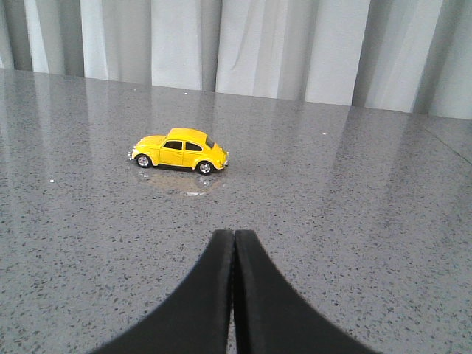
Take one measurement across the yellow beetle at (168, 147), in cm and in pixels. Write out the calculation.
Actual size ≈ 10.3 cm
Opposite edges: (136, 144), (227, 154)
Size in pixels = √((227 - 136)² + (154 - 144)²) = 92 px
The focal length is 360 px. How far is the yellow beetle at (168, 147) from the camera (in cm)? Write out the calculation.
Depth = focal length · actual size / size in pixels = 360 · 10.3 / 92 = 40.3 cm
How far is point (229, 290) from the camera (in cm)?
8.5
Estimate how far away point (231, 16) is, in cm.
67.0
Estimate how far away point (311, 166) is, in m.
0.456
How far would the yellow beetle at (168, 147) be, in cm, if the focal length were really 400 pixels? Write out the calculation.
Depth = focal length · actual size / size in pixels = 400 · 10.3 / 92 = 44.8 cm
